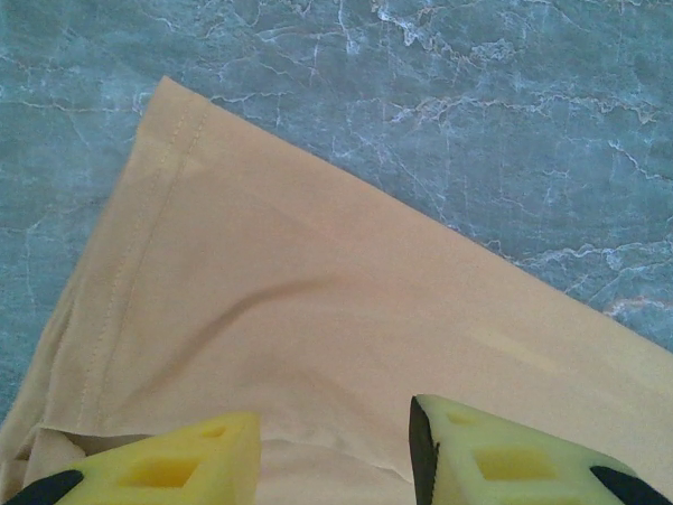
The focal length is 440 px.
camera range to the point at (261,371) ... 172 mm.
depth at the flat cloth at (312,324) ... 177 mm.
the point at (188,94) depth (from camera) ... 158 mm.
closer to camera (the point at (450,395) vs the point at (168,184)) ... The point at (168,184).
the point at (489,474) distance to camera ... 64 mm.
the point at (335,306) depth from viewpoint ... 179 mm.
